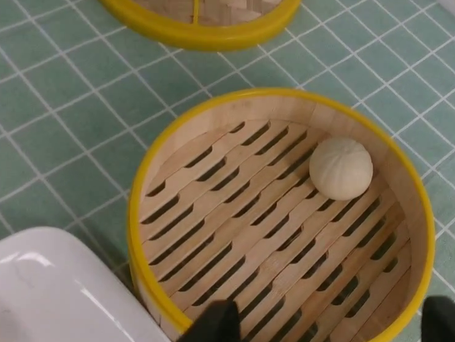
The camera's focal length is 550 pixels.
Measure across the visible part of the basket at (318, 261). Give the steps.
Real size: about 22.1 cm
Edges: (147, 151), (410, 319)
Size in pixels = sqrt((410 - 147)^2 + (319 - 151)^2) = 312 px
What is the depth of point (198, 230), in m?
0.422
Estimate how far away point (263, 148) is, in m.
0.474
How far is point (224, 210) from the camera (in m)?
0.432
